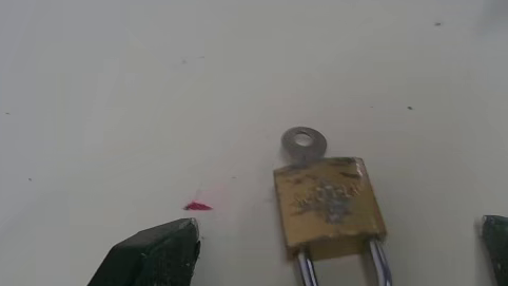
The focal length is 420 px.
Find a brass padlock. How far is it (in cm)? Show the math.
Location: (332, 220)
Endpoints: (283, 233), (380, 214)
Size in the image = sqrt((380 - 283)^2 + (233 - 214)^2) = 99 px
True size ≈ 2.3 cm
Depth = focal length * true size / size in the image = 420 * 2.3 / 99 = 9.8 cm
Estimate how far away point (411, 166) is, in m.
0.12
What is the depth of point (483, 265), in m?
0.10
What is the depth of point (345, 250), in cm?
10.0
